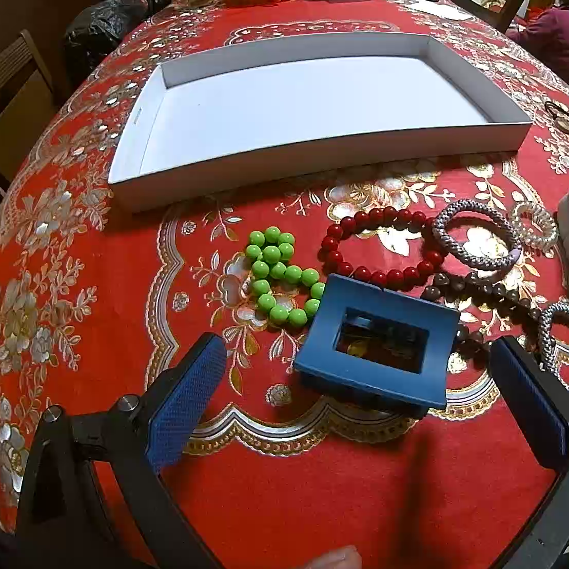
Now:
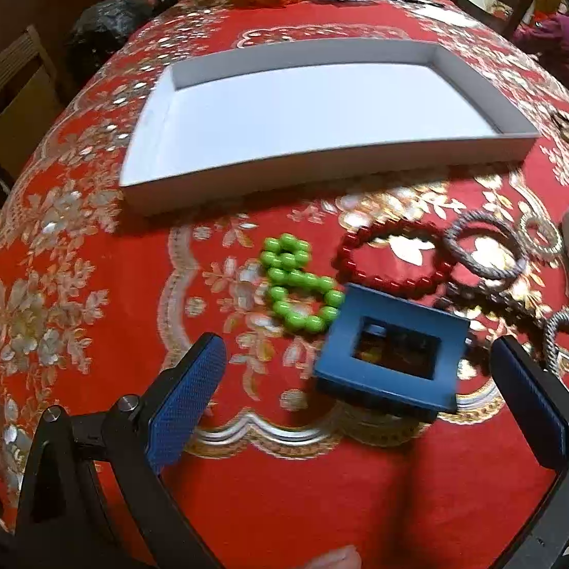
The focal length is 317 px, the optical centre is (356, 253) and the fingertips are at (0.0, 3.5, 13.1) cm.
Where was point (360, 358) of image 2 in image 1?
[346, 352]
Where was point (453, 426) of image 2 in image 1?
[444, 422]
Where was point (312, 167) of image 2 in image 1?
[299, 158]
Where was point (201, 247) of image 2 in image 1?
[188, 242]
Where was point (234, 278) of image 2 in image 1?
[221, 272]
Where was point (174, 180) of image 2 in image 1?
[161, 175]
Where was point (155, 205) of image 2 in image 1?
[143, 202]
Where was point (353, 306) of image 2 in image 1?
[338, 298]
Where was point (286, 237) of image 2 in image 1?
[271, 230]
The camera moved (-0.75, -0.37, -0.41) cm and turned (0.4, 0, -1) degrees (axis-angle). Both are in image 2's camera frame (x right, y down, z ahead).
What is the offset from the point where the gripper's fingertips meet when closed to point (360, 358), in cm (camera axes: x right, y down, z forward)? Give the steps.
Match in image 1: (346, 352)
Lens distortion: small
Corrected for the turn = (346, 352) rotated by (-0.4, 0, 1) degrees = (344, 354)
Shift in x = 344 - 360 = -16 px
Pixels from centre = 344 - 356 = -12 px
Depth = (focal length · move right - pixels from centre · move ahead) / shift = (317 · (-0.75) - (-12) · (-0.41)) / (-16) = (-237.75 - 4.92) / (-16) = -242.67 / (-16) = 15.2 cm
Right of the camera ≈ 0.2 cm
Down from the camera ≈ 5.2 cm
Offset = (right, down, depth) - fingertips = (0.2, 5.2, 15.2) - (0.0, 3.5, 13.1) = (0.2, 1.7, 2.1) cm
Between the fingers? no
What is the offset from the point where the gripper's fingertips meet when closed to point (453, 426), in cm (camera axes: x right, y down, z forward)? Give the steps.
Match in image 1: (444, 422)
Lens distortion: too large to triangulate
Depth ≈ 13.9 cm
Right of the camera ≈ 5.0 cm
Down from the camera ≈ 8.8 cm
Offset = (right, down, depth) - fingertips = (5.0, 8.8, 13.9) - (0.0, 3.5, 13.1) = (5.0, 5.3, 0.8) cm
Between the fingers? no
